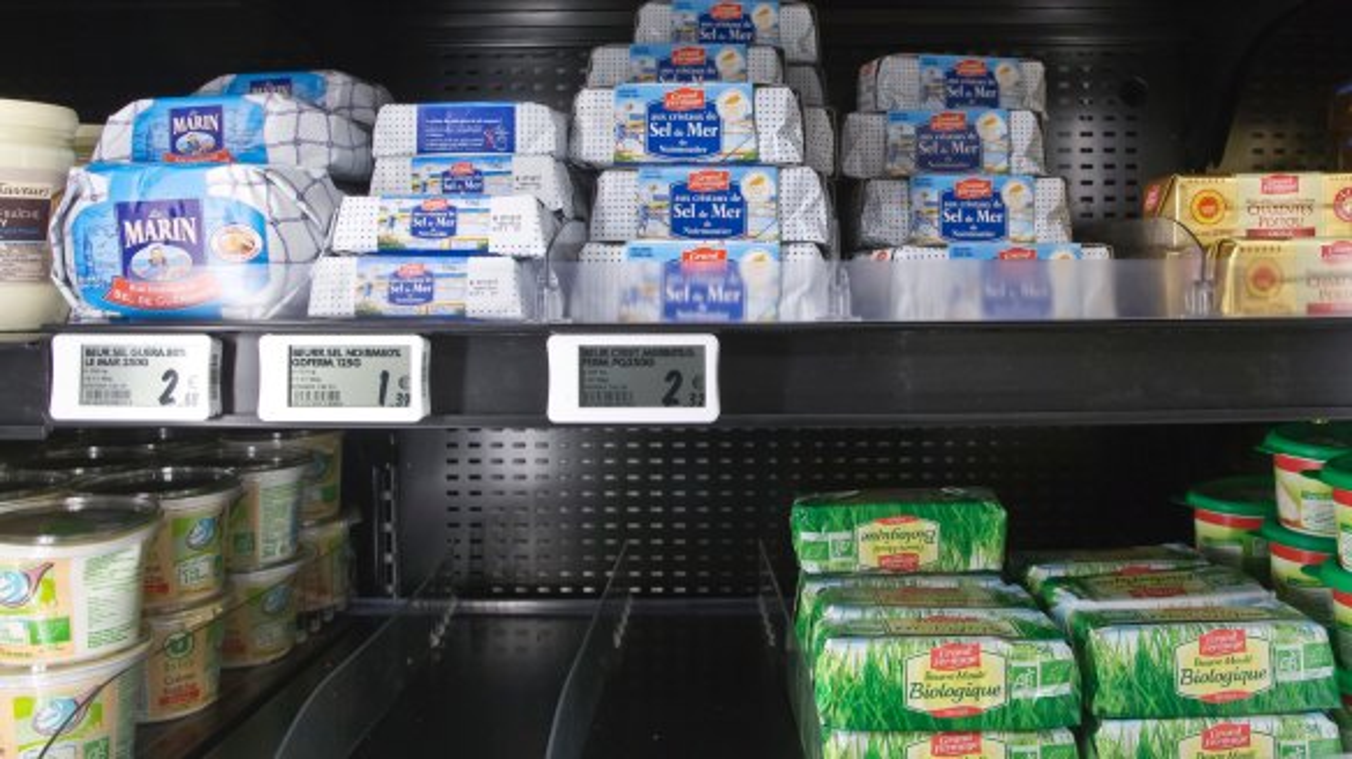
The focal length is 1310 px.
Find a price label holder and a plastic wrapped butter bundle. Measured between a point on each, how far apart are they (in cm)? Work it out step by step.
Price label holder: pixel (633, 378), depth ≈ 56.7 cm
Plastic wrapped butter bundle: pixel (188, 239), depth ≈ 64.2 cm
Difference in the image plane ≈ 23.1 cm
Depth difference = 64.2 - 56.7 = 7.5 cm
Distance = √(difference in the image plane² + depth difference²) = √(23.1² + 7.5²) = 24.3 cm
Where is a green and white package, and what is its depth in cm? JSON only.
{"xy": [945, 674], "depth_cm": 62.5}
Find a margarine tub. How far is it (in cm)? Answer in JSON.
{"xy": [181, 528], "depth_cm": 70.7}
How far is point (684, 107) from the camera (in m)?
0.788
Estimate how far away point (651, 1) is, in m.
0.857
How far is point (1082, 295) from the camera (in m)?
0.587
